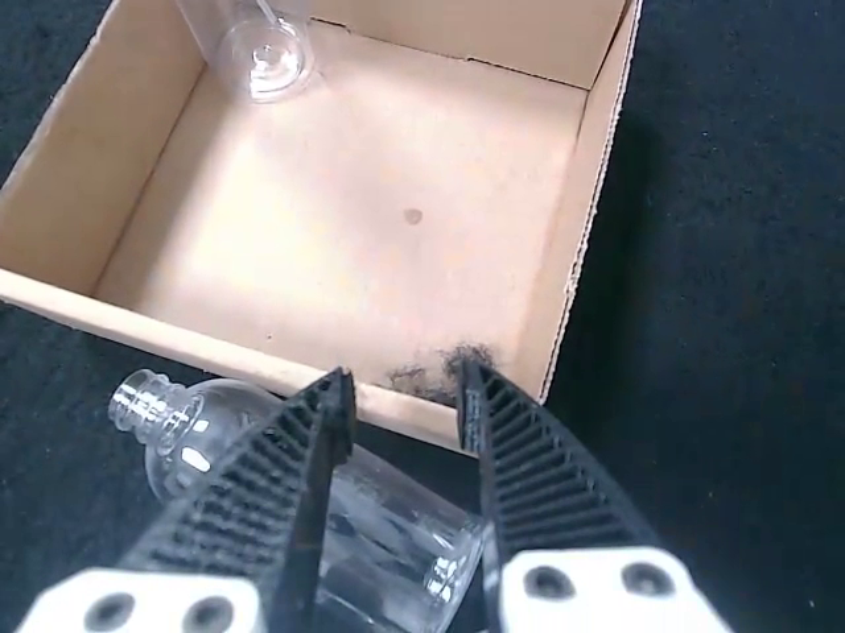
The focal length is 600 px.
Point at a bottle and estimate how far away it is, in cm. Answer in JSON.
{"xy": [254, 40], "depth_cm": 23.8}
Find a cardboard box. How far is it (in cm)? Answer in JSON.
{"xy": [383, 223], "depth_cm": 21.9}
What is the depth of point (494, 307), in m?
0.208
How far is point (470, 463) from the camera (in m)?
0.194
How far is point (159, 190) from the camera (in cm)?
22.6
